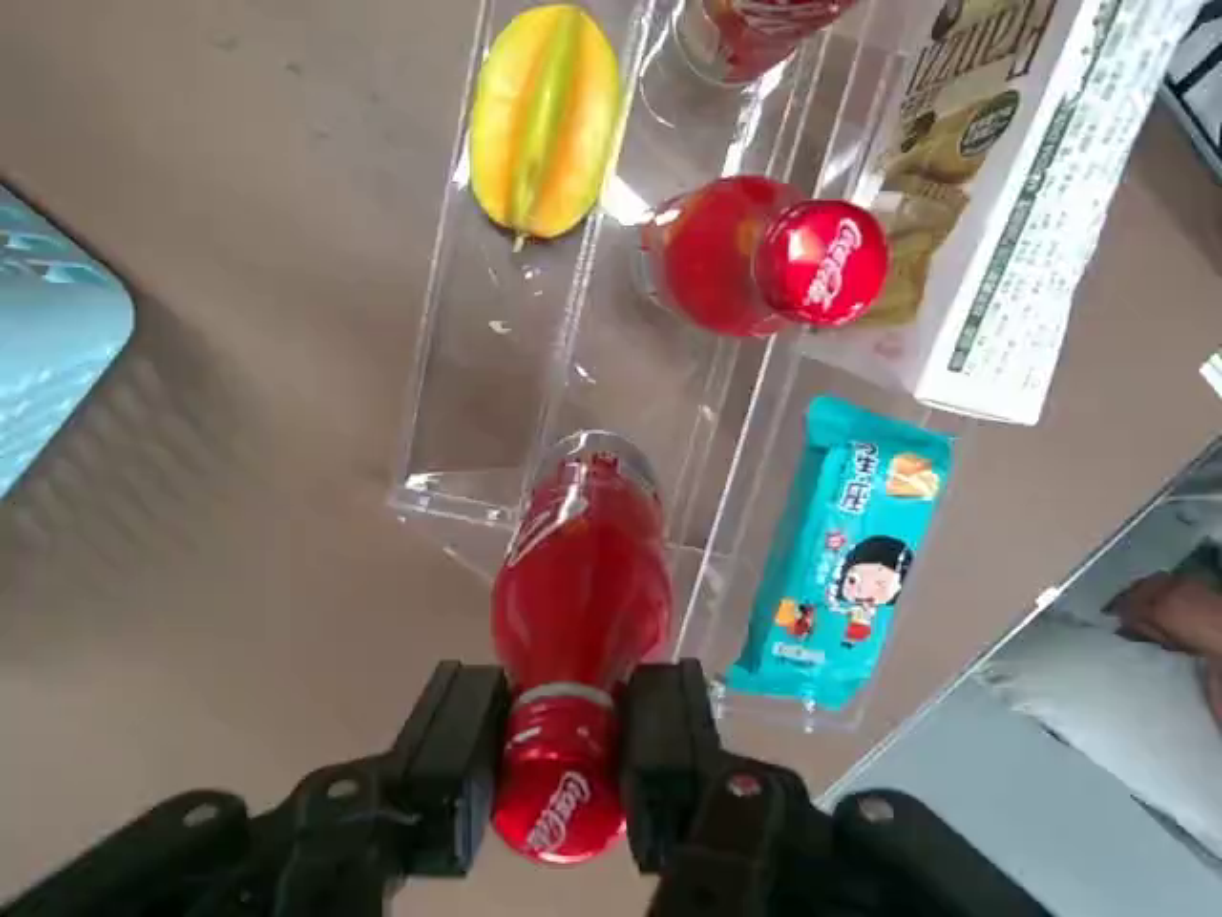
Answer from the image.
- Of the two sideways gaps around the blue packet located at (867, 488), is the gap to the left border the smaller one?
- No
- From the camera's view, the space between the blue packet located at (867, 488) and the yellow fruit located at (545, 115) lies on which side of the yellow fruit located at (545, 115), right or left?
- Right
